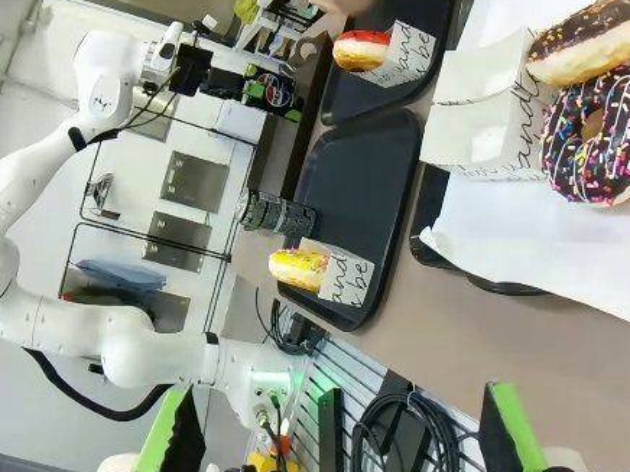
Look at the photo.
Guess how far the box seen at x=481, y=106 is from the lens. (in cm) Answer in JSON.
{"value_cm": 37.8}
Which lies at the greater depth: the surface at x=542, y=254 or the surface at x=51, y=85? Answer in JSON.
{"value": "surface at x=51, y=85"}
Work out how far the surface at x=83, y=228 is from the camera's viewpoint. (in cm) Answer in JSON.
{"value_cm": 377.2}
The surface at x=3, y=449 closer than 300 cm to the lens? Answer in JSON.
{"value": false}
Distance of the box seen at x=481, y=106 relative to the surface at x=512, y=87? (in cm) Answer in JSON.
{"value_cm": 3.5}
Find the distance between the surface at x=512, y=87 and the camera. (in cm) Answer in JSON.
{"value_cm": 34.6}
